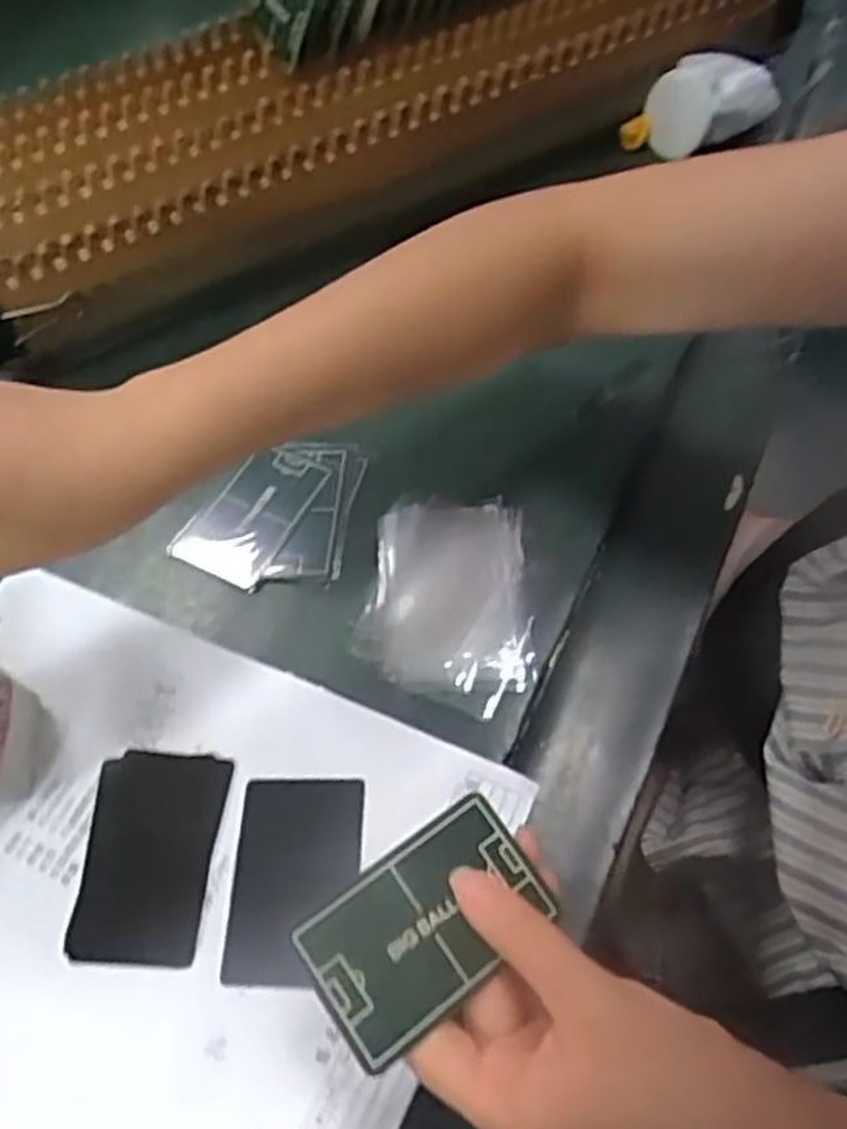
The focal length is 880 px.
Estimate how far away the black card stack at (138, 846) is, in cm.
38.5
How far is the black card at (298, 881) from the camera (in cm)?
37.7
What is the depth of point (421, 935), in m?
0.299
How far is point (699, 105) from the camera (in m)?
0.566
